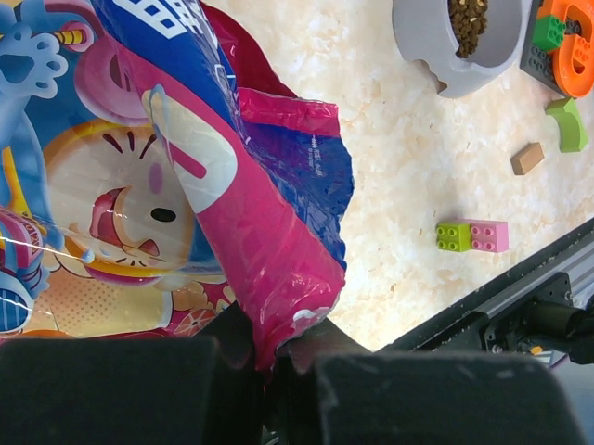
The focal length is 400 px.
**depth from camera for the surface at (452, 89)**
Around 18.3 inches

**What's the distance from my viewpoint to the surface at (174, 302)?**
Around 5.7 inches

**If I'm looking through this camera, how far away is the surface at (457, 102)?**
Around 19.5 inches

